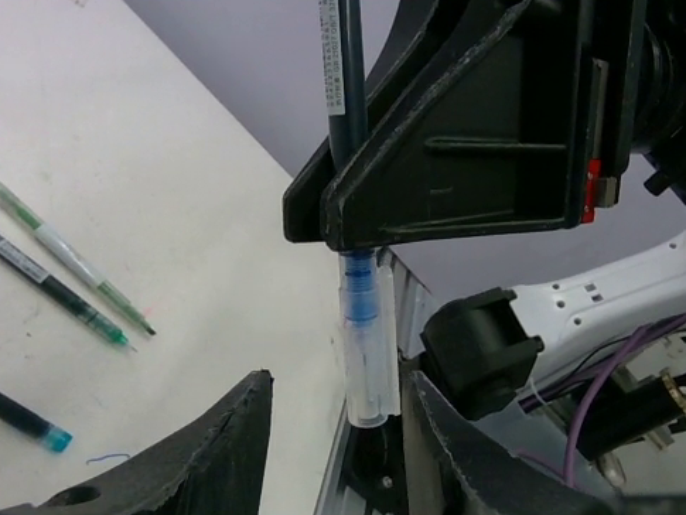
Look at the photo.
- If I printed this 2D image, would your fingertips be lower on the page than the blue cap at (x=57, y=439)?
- No.
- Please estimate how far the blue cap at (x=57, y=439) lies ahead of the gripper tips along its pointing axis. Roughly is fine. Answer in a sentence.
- In the gripper's forward direction, the gap from the tips to the blue cap at (x=57, y=439) measures 4cm.
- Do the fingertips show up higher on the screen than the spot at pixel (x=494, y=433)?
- Yes.
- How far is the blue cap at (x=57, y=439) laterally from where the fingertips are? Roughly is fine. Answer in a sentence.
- The arm's lateral step to align the jaws with the blue cap at (x=57, y=439) is 15cm left.
